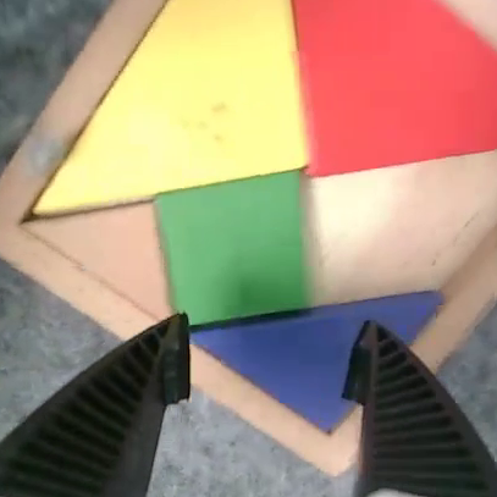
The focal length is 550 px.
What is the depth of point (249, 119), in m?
0.14
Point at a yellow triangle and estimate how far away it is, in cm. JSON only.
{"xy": [197, 99], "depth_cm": 13.6}
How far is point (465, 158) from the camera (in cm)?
14.4
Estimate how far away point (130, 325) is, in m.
0.15
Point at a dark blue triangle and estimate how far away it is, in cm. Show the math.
Pixel: (319, 346)
Edges: (314, 308), (332, 430)
Apparent size = √((332 − 314)² + (430 − 308)²) = 123 px
Actual size ≈ 3.5 cm
Depth = focal length × actual size ÷ apparent size = 550 × 3.5 ÷ 123 = 15.7 cm
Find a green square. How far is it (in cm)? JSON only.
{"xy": [235, 254], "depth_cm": 14.2}
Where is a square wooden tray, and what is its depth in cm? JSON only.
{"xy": [62, 137], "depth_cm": 14.0}
